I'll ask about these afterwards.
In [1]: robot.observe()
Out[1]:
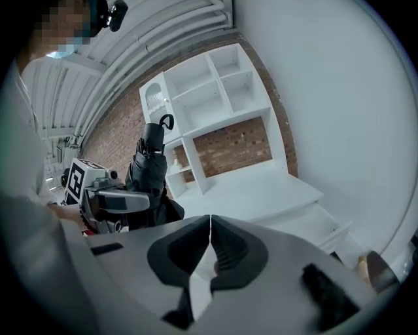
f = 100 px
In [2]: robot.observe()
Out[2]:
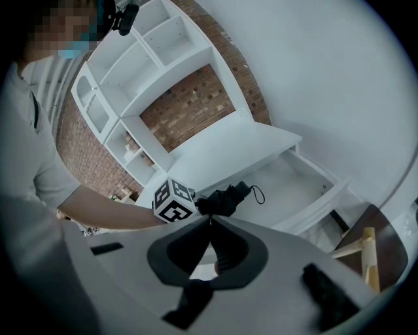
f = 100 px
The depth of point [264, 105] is 767 mm.
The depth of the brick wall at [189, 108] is 766 mm.
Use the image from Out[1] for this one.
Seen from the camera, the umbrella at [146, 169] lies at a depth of 145 mm.
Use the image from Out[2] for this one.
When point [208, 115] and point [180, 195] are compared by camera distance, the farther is point [208, 115].
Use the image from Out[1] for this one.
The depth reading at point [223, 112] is 865 mm.
